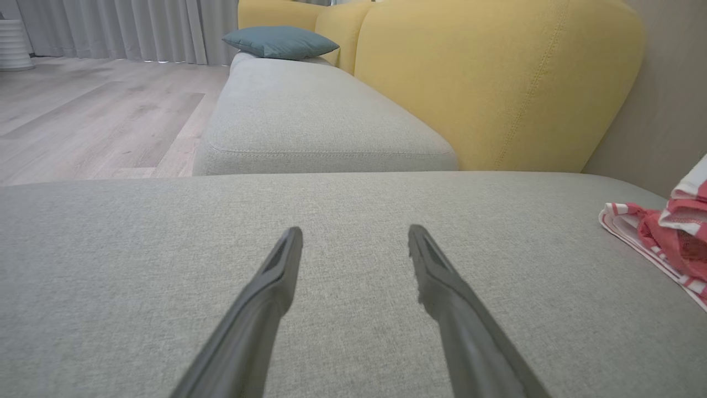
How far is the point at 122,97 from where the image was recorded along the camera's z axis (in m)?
1.680

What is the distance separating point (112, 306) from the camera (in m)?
0.157

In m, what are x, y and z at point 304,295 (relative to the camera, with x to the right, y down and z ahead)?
(-0.033, 0.056, 0.179)

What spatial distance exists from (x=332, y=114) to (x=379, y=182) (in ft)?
1.035

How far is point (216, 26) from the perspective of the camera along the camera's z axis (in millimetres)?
2870

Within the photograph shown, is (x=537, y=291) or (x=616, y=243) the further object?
(x=616, y=243)

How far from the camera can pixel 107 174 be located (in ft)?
3.065

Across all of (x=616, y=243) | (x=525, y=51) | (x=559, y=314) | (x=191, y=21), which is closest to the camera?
(x=559, y=314)

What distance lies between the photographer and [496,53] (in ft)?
1.824

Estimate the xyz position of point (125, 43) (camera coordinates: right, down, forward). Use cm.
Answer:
(-241.1, -176.3, 270.7)

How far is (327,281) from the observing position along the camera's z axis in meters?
0.190

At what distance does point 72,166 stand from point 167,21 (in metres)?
2.679

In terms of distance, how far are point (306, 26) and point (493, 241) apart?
2676 millimetres

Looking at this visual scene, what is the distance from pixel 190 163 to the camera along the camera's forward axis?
1.064 meters

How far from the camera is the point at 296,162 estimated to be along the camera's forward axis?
0.494m

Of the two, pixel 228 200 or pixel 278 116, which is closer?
pixel 228 200

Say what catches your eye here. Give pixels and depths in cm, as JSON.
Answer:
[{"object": "yellow backrest", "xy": [497, 83], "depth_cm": 55.4}, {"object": "teal pillow", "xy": [279, 42], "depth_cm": 135.4}]

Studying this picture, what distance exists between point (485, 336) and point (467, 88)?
2.290 feet
